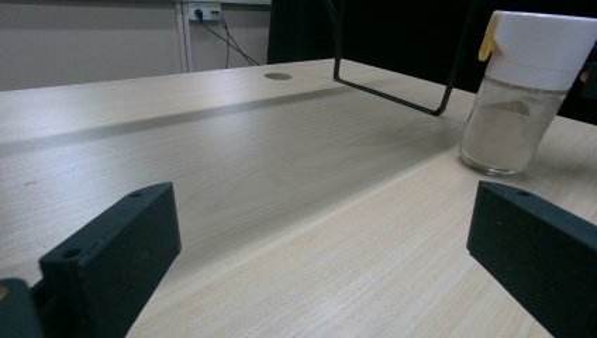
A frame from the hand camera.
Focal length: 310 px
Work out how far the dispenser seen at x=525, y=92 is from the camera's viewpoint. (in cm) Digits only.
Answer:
21.5
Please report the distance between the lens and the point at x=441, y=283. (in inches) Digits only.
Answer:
6.1
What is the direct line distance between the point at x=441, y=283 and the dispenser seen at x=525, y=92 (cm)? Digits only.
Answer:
15.6
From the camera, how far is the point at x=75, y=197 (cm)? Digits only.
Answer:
19.4
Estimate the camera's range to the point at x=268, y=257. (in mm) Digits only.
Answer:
162
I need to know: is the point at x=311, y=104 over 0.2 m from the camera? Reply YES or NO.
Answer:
YES.
